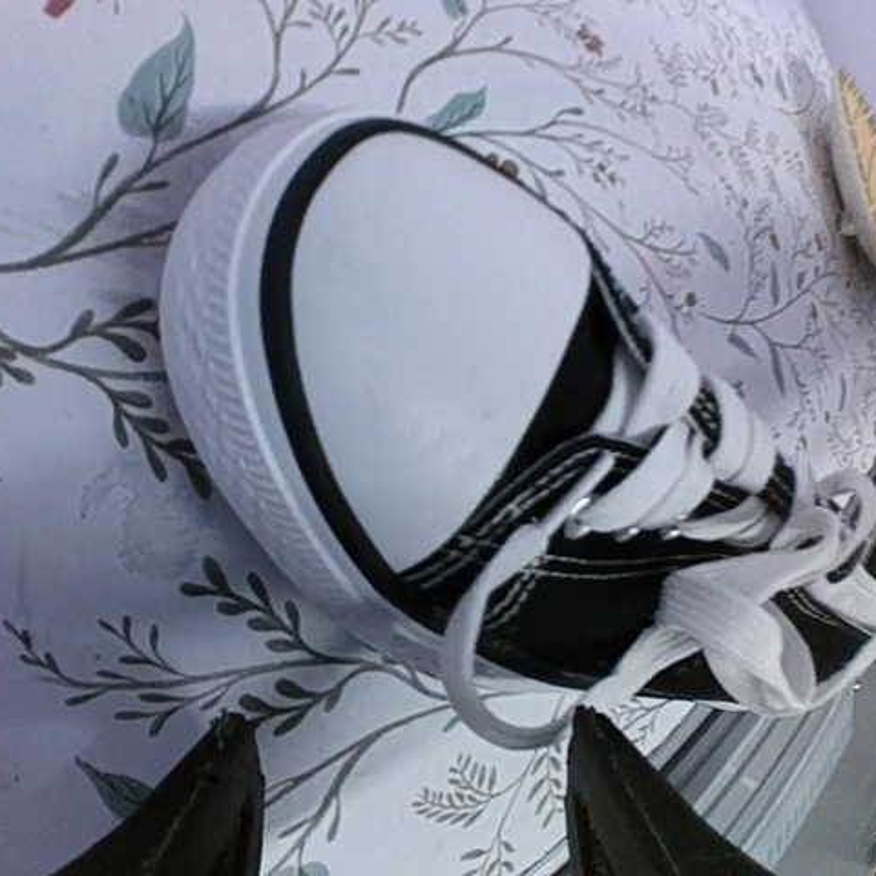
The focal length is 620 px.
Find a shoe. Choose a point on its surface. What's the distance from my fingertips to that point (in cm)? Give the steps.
Where the fingertips would meet: at (414, 744), depth ≈ 9.4 cm
Shoe: at (484, 460), depth ≈ 9.1 cm
Forward = object depth - fingertip depth = 9.1 - 9.4 = -0.3 cm
Right of the fingertips ≈ 1.0 cm
Down from the fingertips ≈ -4.7 cm
Total distance = √(forward² + right² + down²) = √((-0.3)² + 1.0² + (-4.7)²) = 4.8 cm
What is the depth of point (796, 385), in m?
0.26
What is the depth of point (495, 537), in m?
0.09
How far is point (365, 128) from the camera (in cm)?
8.2
